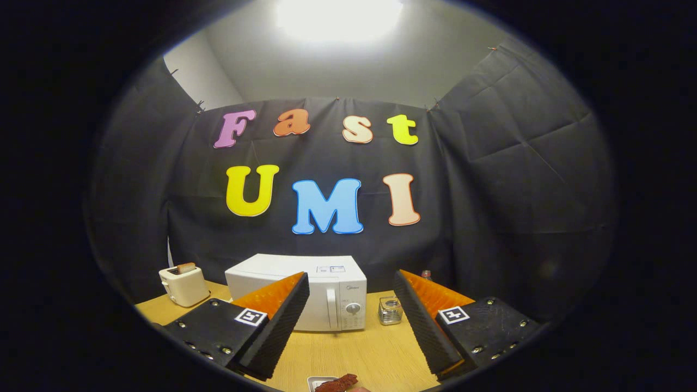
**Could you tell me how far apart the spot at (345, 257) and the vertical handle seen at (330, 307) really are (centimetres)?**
27.6 cm

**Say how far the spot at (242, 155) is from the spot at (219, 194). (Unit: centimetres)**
28.2 cm

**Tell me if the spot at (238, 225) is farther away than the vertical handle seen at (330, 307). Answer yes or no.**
yes

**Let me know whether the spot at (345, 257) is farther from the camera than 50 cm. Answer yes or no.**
yes

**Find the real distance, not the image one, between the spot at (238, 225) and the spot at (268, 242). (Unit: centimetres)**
19.5 cm

